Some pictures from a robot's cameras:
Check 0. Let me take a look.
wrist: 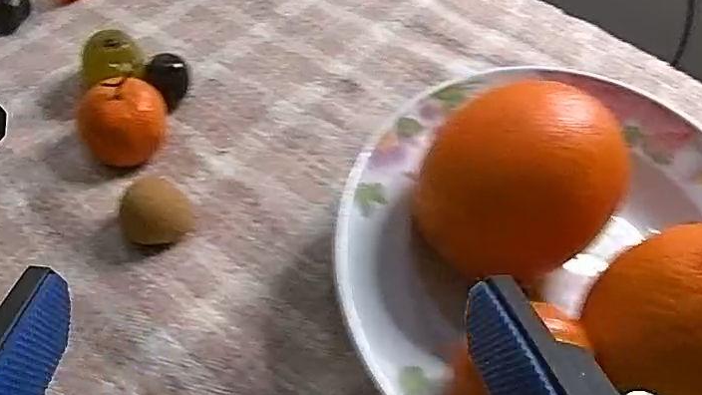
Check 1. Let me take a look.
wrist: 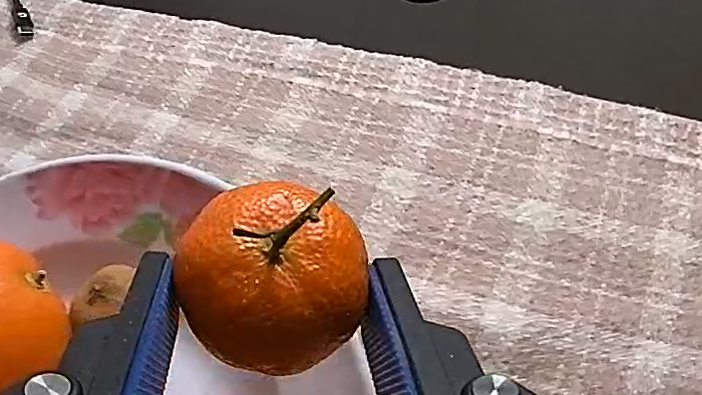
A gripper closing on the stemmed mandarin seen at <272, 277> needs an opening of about 0.04 meters.
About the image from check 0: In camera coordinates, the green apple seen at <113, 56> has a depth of 0.27 meters.
